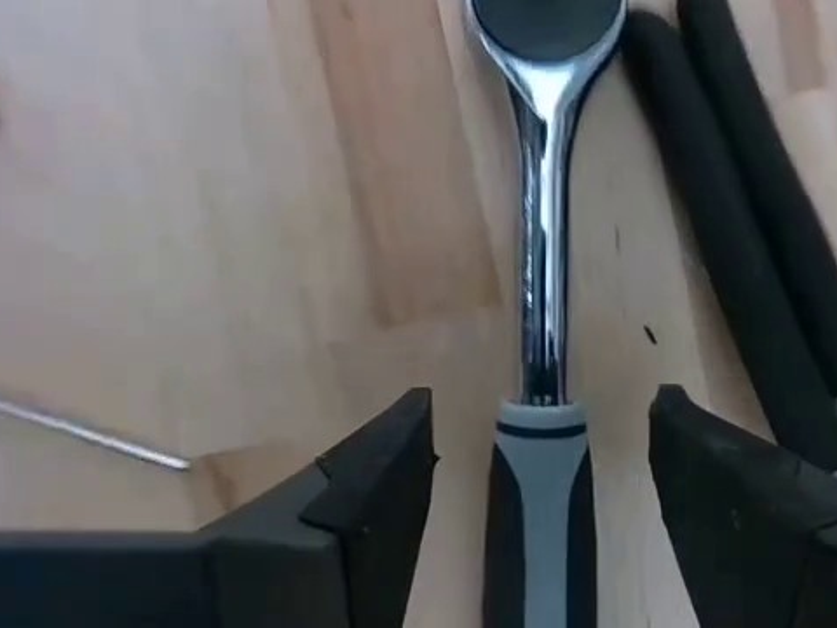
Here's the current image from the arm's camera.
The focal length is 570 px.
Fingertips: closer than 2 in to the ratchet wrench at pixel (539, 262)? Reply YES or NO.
YES.
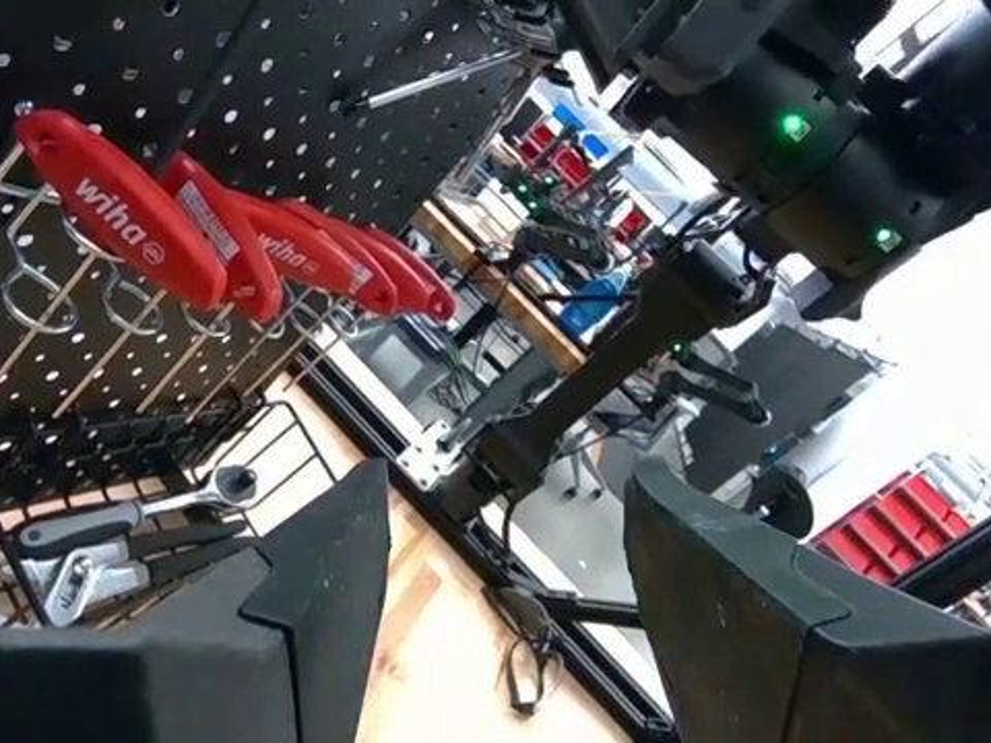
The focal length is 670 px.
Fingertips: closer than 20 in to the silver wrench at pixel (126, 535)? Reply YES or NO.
YES.
